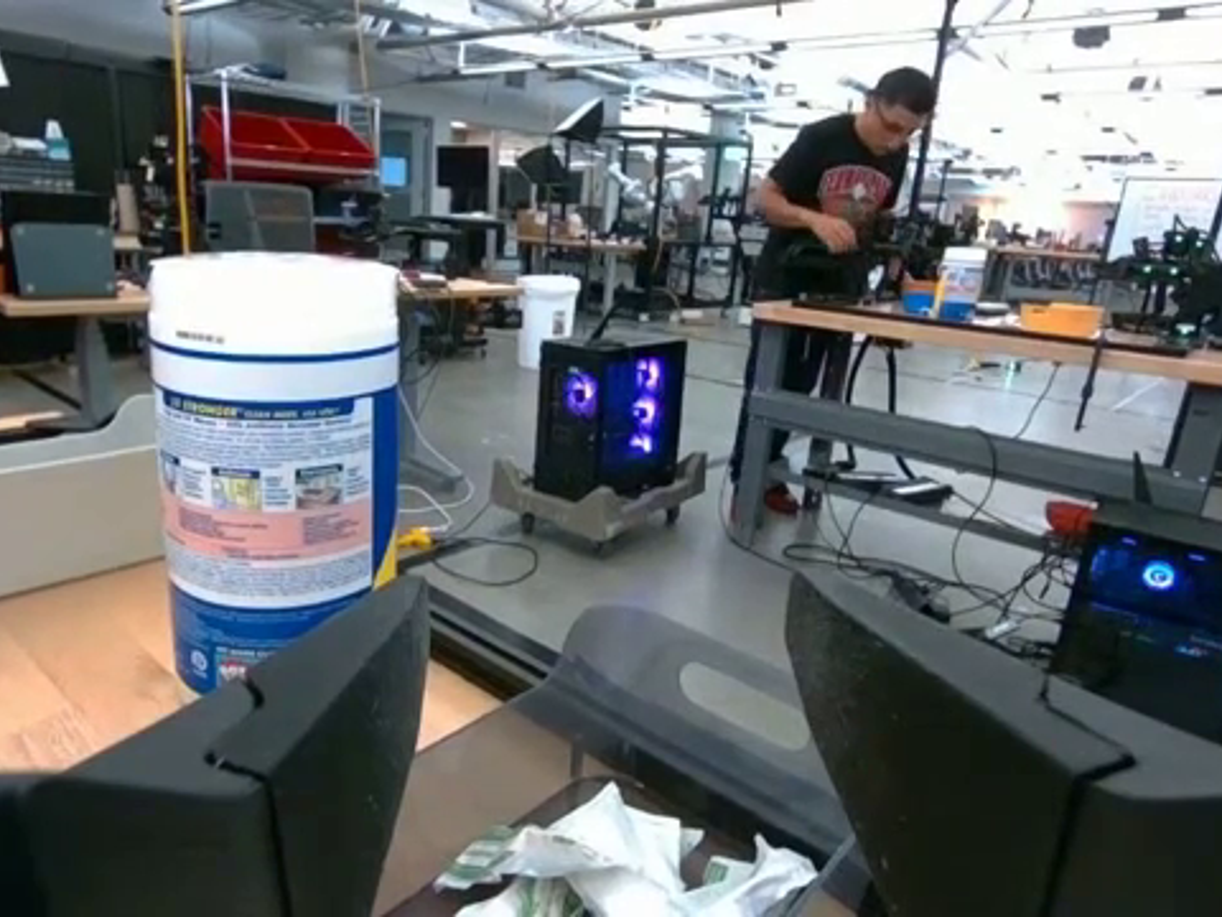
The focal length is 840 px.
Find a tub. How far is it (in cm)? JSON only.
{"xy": [273, 464], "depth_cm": 34.7}
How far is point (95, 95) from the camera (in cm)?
443.9
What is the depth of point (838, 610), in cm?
9.3
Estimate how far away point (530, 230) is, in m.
4.88
